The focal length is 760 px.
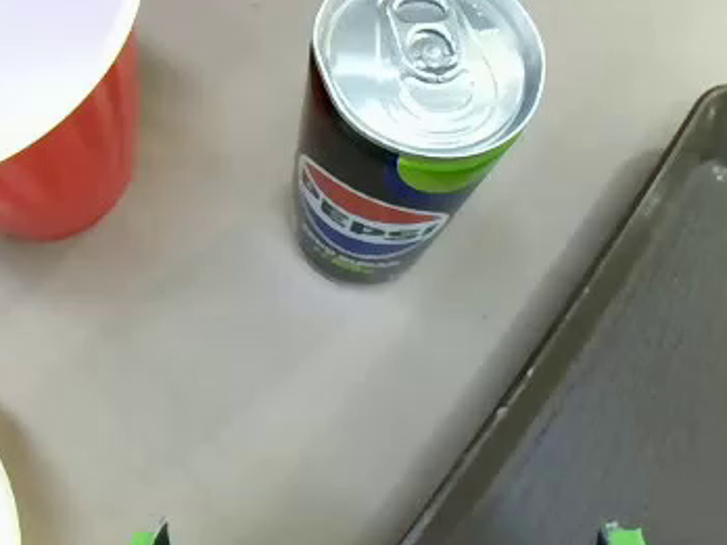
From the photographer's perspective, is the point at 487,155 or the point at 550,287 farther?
the point at 550,287

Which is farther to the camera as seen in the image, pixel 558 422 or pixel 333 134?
pixel 558 422

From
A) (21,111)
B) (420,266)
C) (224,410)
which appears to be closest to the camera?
(21,111)

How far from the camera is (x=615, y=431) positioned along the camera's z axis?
0.26 m

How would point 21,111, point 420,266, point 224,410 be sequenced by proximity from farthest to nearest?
point 420,266
point 224,410
point 21,111

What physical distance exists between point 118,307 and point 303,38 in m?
0.12

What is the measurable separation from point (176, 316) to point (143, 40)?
109mm

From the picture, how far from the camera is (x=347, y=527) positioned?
241mm

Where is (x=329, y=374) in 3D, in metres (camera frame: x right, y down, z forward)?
(-0.012, 0.034, 0.253)

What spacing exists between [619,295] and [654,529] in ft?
0.28

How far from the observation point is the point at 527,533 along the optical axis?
0.24m

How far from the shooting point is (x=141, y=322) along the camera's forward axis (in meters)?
0.25

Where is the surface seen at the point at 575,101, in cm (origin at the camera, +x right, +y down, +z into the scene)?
(8.4, -6.9, 28.9)

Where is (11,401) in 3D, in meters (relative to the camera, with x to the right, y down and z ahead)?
(-0.121, 0.043, 0.238)

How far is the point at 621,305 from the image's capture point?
0.878 ft

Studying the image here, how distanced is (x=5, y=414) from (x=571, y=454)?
0.20m

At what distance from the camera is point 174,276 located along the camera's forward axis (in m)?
0.26

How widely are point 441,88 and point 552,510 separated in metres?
0.16

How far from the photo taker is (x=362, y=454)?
248 mm

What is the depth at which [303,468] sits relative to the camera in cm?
24.4

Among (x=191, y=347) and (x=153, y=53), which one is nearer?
(x=191, y=347)

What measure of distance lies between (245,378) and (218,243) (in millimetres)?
48

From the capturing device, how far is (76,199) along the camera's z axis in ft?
0.70
